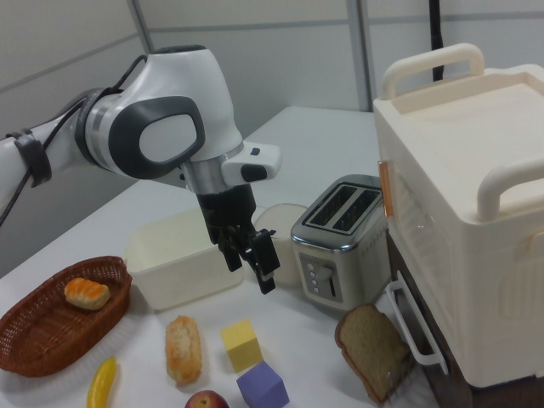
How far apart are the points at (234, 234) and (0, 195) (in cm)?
29.3
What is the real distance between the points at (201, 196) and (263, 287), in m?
0.156
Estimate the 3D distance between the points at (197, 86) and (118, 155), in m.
0.123
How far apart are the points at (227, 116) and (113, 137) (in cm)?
14.6
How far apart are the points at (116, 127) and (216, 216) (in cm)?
18.8
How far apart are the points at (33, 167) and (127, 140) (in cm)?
13.4
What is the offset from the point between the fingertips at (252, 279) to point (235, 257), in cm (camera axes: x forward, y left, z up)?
2.8, 2.6, 2.9
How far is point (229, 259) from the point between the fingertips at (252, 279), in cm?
5.0
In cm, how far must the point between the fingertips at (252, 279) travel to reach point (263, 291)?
5.1
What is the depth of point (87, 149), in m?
0.612
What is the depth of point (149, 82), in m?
0.580
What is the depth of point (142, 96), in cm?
57.0
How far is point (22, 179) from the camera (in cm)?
59.4
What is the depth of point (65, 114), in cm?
63.7
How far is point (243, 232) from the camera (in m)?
0.695
